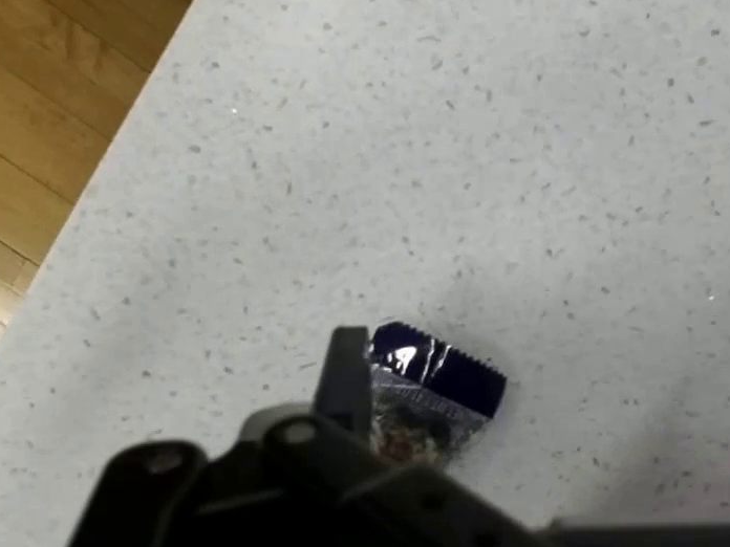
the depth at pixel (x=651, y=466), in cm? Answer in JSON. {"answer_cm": 24.7}
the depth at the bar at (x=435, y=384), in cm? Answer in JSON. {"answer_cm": 24.1}
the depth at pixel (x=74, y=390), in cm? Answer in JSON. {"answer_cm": 27.2}
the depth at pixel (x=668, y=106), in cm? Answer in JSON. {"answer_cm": 21.8}
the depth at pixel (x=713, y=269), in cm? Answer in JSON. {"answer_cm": 22.8}
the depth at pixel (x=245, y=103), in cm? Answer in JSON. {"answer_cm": 23.7}
